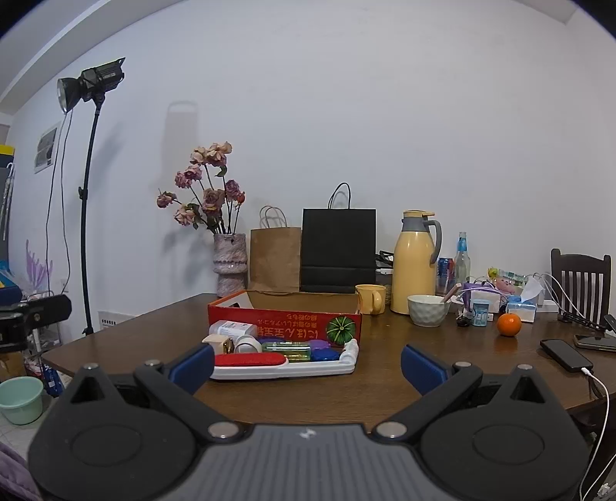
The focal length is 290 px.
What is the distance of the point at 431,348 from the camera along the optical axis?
53.5 cm

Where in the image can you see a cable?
[606,398]

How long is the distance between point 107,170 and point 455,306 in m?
1.74

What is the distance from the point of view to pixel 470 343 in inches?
21.66

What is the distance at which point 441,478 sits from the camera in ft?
0.13

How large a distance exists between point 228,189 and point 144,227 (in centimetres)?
59.3

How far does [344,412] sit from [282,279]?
72.6cm

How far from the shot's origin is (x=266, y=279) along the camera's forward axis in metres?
1.05

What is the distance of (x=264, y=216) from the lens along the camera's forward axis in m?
1.09

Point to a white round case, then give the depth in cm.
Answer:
(246, 344), 46.3 cm

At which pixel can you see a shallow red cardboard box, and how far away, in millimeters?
(285, 328), 577 millimeters

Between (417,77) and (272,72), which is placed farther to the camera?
(272,72)

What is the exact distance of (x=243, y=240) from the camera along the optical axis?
1047 mm

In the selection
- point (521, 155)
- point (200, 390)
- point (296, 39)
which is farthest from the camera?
point (296, 39)

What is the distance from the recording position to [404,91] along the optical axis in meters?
0.94

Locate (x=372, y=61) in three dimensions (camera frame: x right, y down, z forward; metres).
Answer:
(0.269, -0.926, 0.944)

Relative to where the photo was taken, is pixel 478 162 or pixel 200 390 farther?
pixel 478 162

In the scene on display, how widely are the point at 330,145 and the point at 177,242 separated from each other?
77.0cm

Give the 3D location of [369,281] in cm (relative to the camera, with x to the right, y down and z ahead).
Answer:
(20.2, 1.0, 94.2)

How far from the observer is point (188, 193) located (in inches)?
44.51

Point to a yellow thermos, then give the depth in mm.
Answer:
(414, 262), 789 mm

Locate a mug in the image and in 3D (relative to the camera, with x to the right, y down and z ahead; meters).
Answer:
[370, 299], at (0.176, 0.061, 0.817)

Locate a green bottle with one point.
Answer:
(287,353)
